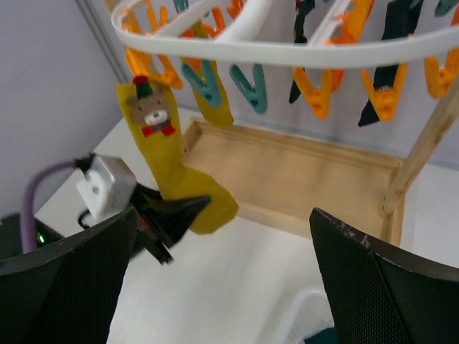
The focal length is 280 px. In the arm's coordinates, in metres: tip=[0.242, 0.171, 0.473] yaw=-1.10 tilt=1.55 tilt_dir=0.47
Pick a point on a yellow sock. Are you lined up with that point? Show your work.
Yellow sock: pixel (158, 141)
Spot straight below the gripper: (260, 343)
Offset right in the image ≈ -0.080 m
Offset up in the image ≈ 0.137 m
Image right, in the arm's axes = (cos(yaw), sin(yaw)) = (cos(-1.10), sin(-1.10)) = (0.454, -0.891)
Image up, in the arm's axes = (-sin(yaw), cos(yaw)) = (0.891, 0.454)
Move = offset right × image right + offset up × image up = -0.080 × (0.454, -0.891) + 0.137 × (0.891, 0.454) = (0.086, 0.133) m
Goal = tip + move = (0.242, 0.171) + (0.086, 0.133) = (0.328, 0.304) m
Length of the move = √(0.086² + 0.133²) = 0.158 m
Lined up (within 0.02 m)? 0.158 ≥ 0.02, so no
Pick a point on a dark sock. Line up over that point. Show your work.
Dark sock: pixel (402, 19)
Spot straight below the gripper: (260, 343)
Offset right in the image ≈ 0.209 m
Offset up in the image ≈ 0.273 m
Image right, in the arm's axes = (cos(yaw), sin(yaw)) = (cos(-1.10), sin(-1.10)) = (0.454, -0.891)
Image up, in the arm's axes = (-sin(yaw), cos(yaw)) = (0.891, 0.454)
Move = offset right × image right + offset up × image up = 0.209 × (0.454, -0.891) + 0.273 × (0.891, 0.454) = (0.338, -0.062) m
Goal = tip + move = (0.242, 0.171) + (0.338, -0.062) = (0.580, 0.109) m
Length of the move = √(0.338² + (-0.062)²) = 0.344 m
Lined up before the move (within 0.02 m)? 0.344 ≥ 0.02, so no
